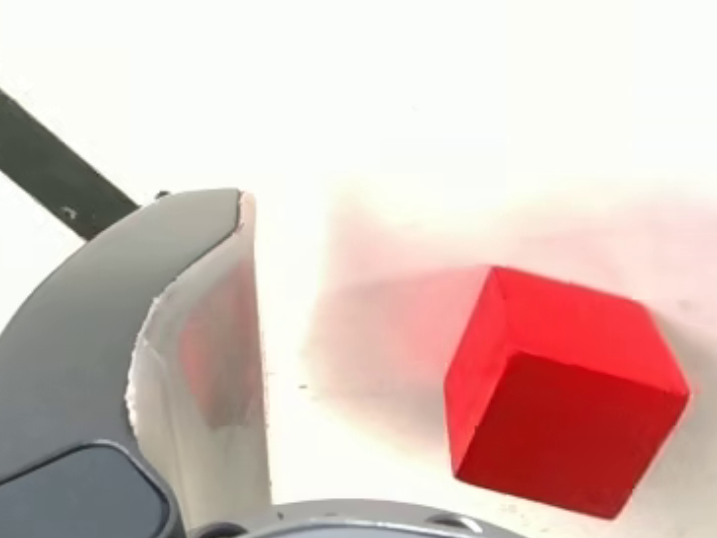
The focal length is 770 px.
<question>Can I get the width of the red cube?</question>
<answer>5 cm</answer>
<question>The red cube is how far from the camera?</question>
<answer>17 cm</answer>
